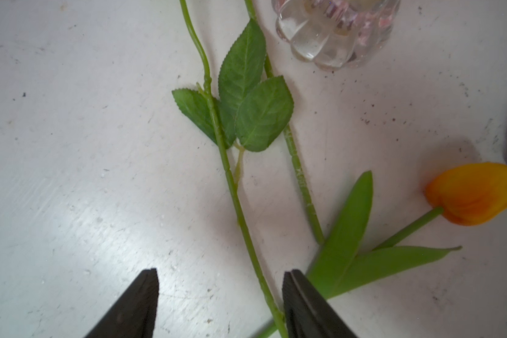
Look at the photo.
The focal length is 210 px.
Operator: Tell me whether the long stem at x=278, y=316 is above or below the gripper axis in the wrist view, and how far.
[a] 7.1 centimeters down [b] 7.1 centimeters up
Robot: [a]
Operator: Distance the end effector must still advance to draw level with the orange tulip at x=460, y=191?
[a] 7.7 centimeters [b] 5.2 centimeters
Robot: [b]
Operator: Should the end effector go left or right so it's aligned with the long stem at x=278, y=316?
[a] left [b] right
Robot: [b]
